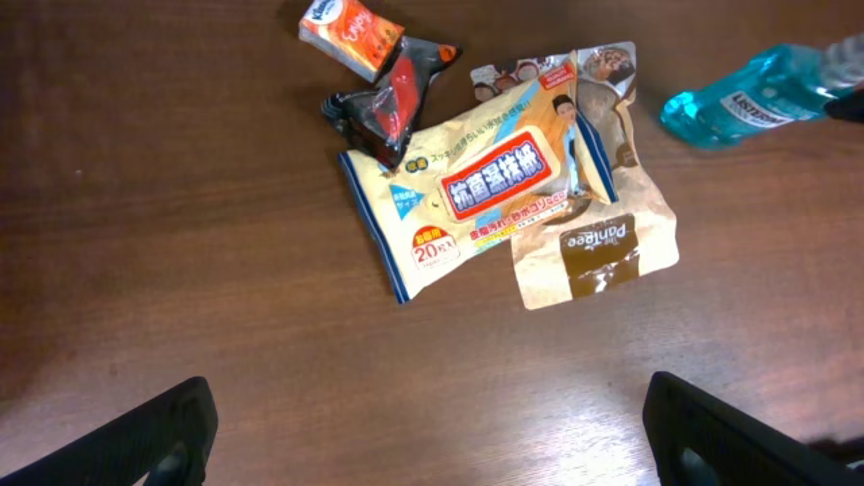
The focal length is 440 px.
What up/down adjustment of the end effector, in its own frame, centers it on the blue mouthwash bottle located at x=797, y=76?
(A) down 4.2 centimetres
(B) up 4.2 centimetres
(B)

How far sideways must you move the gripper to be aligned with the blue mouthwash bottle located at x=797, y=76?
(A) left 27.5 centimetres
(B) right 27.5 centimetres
(B)

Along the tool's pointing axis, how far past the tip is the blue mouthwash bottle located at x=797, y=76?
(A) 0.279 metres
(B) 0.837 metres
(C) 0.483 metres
(A)

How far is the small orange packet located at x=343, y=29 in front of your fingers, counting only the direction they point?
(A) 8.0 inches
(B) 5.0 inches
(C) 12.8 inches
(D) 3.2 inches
(C)

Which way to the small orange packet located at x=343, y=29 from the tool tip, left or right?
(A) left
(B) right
(A)

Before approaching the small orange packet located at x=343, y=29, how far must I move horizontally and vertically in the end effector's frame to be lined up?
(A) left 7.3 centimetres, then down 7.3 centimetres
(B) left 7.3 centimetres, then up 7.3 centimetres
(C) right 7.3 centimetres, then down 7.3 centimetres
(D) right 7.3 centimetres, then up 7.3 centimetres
(B)

